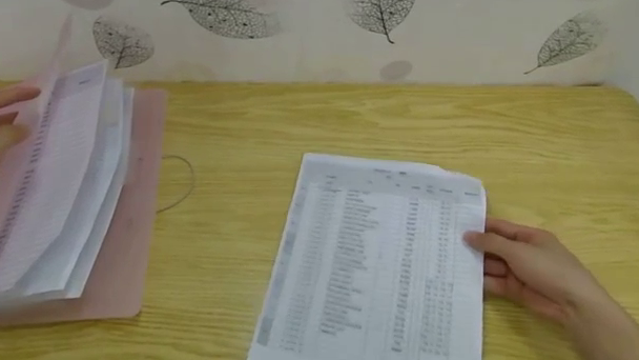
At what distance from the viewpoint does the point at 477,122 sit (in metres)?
0.69

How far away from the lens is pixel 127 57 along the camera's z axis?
615mm

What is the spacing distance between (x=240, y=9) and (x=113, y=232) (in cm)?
31.3

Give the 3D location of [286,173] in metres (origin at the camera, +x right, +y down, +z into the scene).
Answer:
(-0.041, -0.010, 0.614)

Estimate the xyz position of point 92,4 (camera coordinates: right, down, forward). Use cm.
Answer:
(-26.3, -22.4, 52.5)

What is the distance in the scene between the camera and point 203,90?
2.170 ft

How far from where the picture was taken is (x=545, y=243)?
1.709 ft

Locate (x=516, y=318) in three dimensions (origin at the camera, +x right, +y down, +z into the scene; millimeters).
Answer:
(194, 149, 557)

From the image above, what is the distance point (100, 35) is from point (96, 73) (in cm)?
6.5

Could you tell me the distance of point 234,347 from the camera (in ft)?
1.65

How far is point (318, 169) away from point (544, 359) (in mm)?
297

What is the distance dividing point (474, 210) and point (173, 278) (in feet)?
1.08

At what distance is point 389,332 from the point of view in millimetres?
526

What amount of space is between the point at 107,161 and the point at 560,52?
1.962ft

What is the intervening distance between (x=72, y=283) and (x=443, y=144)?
46.4 centimetres

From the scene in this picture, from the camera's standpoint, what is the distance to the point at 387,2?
57.4 cm

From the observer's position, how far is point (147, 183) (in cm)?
54.8

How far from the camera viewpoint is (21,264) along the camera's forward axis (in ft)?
1.33
